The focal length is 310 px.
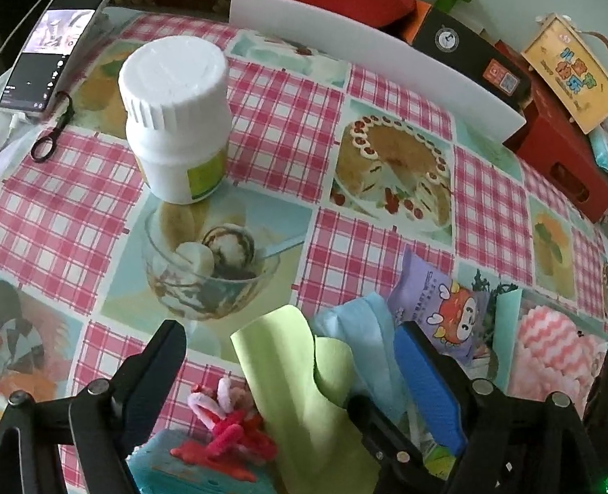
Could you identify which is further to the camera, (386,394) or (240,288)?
(240,288)

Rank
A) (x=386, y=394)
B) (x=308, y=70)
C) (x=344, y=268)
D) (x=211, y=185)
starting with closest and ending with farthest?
(x=386, y=394)
(x=211, y=185)
(x=344, y=268)
(x=308, y=70)

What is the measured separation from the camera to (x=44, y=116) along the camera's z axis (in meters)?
0.177

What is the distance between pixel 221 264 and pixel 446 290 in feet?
0.522

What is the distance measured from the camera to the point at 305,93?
0.247m

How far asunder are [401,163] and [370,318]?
15.2 centimetres

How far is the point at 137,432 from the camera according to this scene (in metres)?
0.065

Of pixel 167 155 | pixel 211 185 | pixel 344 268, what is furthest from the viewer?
pixel 344 268

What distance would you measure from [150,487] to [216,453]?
0.045m

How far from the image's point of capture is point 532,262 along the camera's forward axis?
267mm

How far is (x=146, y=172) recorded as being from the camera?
151mm

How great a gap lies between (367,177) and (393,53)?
181 mm

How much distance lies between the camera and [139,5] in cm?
35.5

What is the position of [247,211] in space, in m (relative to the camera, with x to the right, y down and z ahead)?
(-0.038, -0.024, 0.205)

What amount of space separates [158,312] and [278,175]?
127 millimetres

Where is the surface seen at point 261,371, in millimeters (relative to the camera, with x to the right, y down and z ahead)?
(-22, 66, 152)

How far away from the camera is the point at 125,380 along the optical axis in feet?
0.231

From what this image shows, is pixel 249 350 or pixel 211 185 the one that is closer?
pixel 249 350

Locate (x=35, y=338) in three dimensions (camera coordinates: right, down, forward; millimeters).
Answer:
(-172, 60, 134)

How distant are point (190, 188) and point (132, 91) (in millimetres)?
74

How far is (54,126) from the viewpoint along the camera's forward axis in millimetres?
178

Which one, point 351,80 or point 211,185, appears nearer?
point 211,185

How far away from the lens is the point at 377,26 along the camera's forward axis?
0.896 feet
